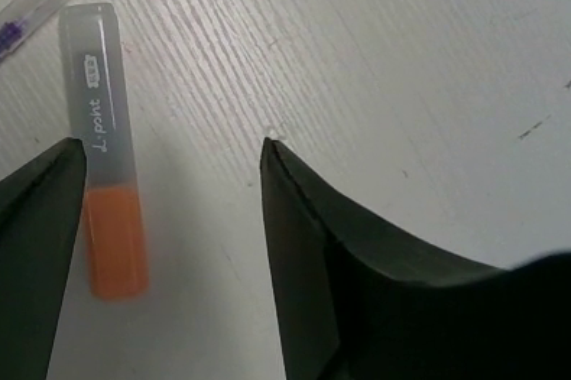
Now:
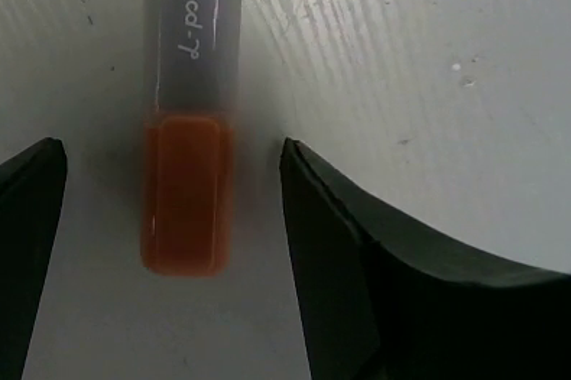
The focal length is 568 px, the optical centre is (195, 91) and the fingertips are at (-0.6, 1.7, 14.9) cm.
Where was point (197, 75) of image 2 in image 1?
[108, 162]
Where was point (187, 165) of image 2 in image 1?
[109, 220]
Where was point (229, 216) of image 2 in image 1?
[142, 252]
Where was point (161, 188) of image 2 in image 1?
[96, 239]
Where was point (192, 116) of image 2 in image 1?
[108, 188]
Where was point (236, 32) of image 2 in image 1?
[128, 132]
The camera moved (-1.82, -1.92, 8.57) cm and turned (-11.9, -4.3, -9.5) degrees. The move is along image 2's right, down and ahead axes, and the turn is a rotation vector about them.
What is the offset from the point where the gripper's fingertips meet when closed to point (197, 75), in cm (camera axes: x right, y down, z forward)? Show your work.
Same point in image 1: (108, 162)
Lens distortion: small
Without the rotation = (108, 162) rotated by (11.9, 4.3, 9.5) degrees = (151, 32)
Parallax in x = 151 - 197 = -46 px
Pixels from centre = 151 - 195 = -44 px
Depth = (focal length * move right - pixels from centre * move ahead) / parallax = (568 * (-1.82) - (-44) * 8.57) / (-46) = (-1033.76 - (-377.08)) / (-46) = -656.68 / (-46) = 14.3 cm
Right of the camera = (x - centre x) * depth / focal length = (197 - 195) * 14.3 / 568 = 0.1 cm
Down from the camera = (y - centre y) * depth / focal length = (75 - 91) * 14.3 / 568 = -0.4 cm
Offset = (right, down, depth) - fingertips = (0.1, -0.4, 14.3) - (-0.6, 1.7, 14.9) = (0.7, -2.1, -0.6) cm
Between the fingers? no
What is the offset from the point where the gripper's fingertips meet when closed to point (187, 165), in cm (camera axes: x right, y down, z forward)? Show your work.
Same point in image 1: (109, 220)
Lens distortion: small
Without the rotation = (109, 220) rotated by (11.9, 4.3, 9.5) degrees = (144, 88)
Parallax in y = 88 - 165 = -77 px
Pixels from centre = 88 - 91 = -3 px
Depth = (focal length * move down - pixels from centre * move ahead) / parallax = (568 * (-1.92) - (-3) * 8.57) / (-77) = (-1090.56 - (-25.71)) / (-77) = -1064.85 / (-77) = 13.8 cm
Right of the camera = (x - centre x) * depth / focal length = (187 - 195) * 13.8 / 568 = -0.2 cm
Down from the camera = (y - centre y) * depth / focal length = (165 - 91) * 13.8 / 568 = 1.8 cm
Offset = (right, down, depth) - fingertips = (-0.2, 1.8, 13.8) - (-0.6, 1.7, 14.9) = (0.4, 0.1, -1.1) cm
Between the fingers? yes
